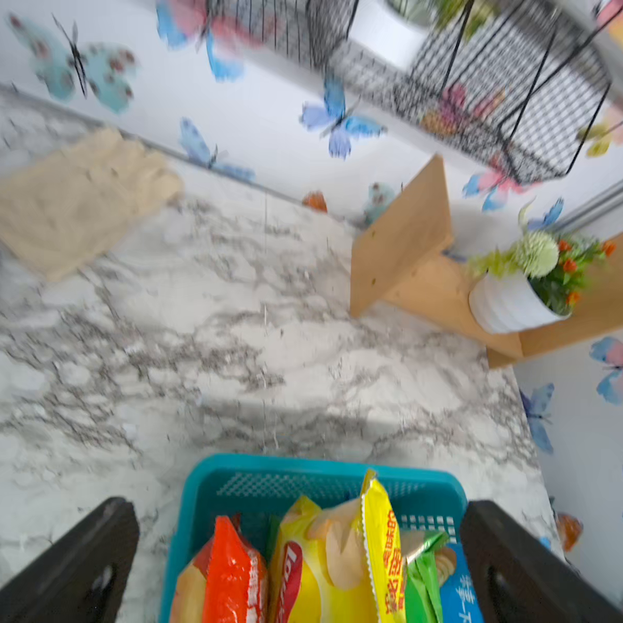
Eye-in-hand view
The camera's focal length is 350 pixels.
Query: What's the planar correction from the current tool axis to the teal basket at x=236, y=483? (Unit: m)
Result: It's 0.065 metres to the left and 0.225 metres down.
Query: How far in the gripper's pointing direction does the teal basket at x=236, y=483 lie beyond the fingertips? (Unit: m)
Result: Still 0.193 metres.
